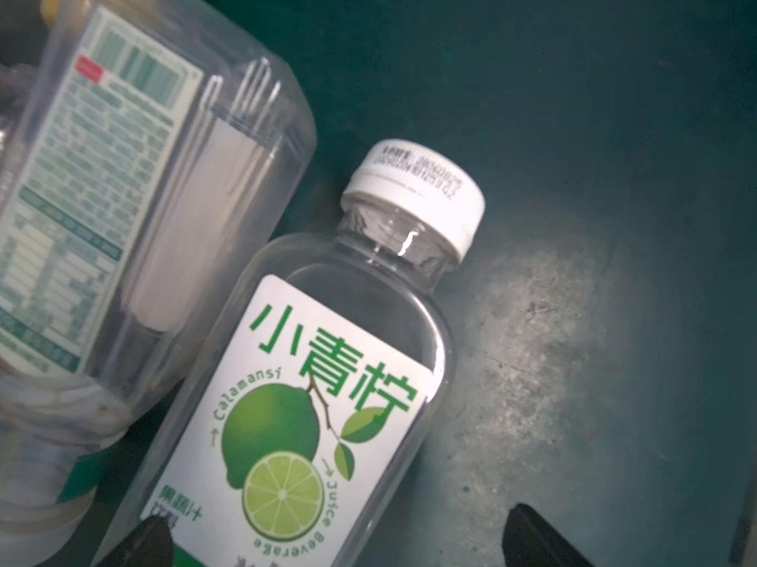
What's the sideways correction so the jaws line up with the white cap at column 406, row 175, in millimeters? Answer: 21 mm right
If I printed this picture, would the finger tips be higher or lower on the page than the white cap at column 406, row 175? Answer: Lower
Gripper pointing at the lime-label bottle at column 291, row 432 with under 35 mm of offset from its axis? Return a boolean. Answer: True
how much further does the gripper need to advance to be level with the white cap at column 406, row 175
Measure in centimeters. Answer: 4.0 cm
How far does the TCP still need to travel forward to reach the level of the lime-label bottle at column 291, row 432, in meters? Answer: 0.012 m
